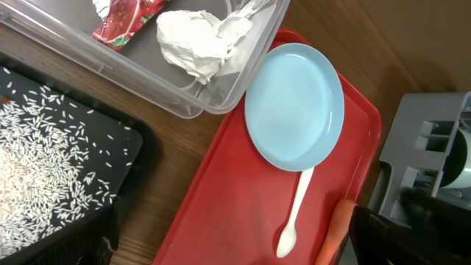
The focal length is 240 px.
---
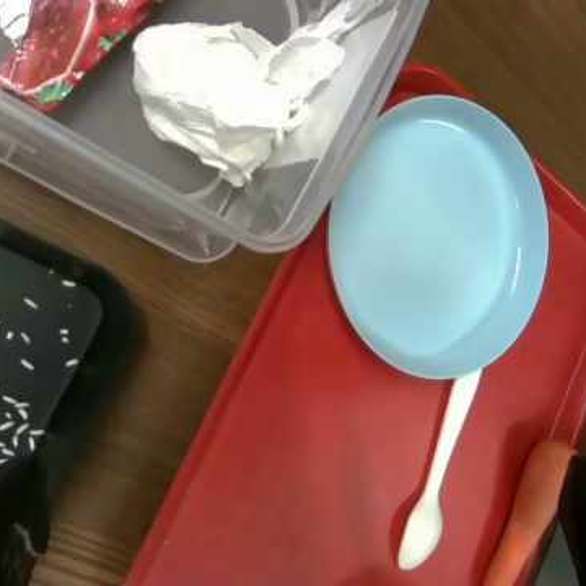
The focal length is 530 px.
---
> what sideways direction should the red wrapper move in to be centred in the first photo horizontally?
Right
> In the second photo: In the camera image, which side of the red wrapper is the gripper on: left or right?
Right
